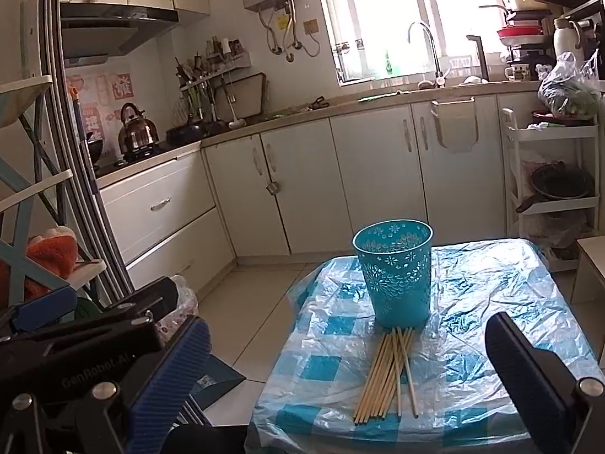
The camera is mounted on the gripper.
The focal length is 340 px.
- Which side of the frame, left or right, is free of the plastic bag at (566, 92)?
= left
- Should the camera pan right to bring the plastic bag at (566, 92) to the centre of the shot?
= yes
